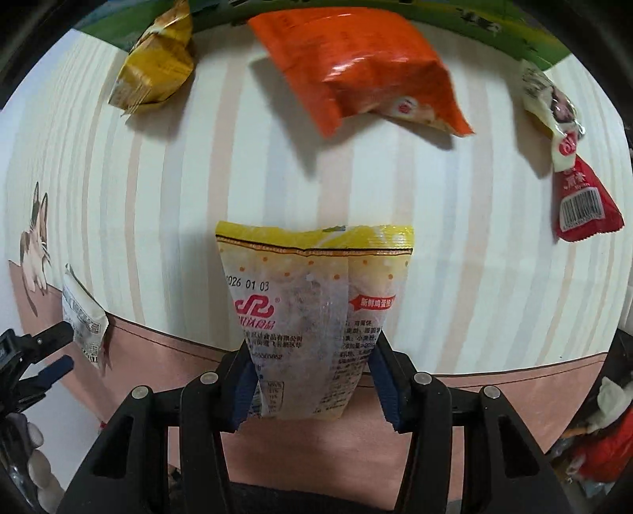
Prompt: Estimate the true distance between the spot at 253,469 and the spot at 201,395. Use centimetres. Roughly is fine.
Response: 17

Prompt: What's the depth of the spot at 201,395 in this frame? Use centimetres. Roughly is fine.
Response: 6

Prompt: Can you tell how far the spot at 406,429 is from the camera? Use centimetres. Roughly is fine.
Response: 6

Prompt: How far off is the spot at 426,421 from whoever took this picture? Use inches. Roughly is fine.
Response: 2

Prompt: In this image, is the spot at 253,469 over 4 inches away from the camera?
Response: yep

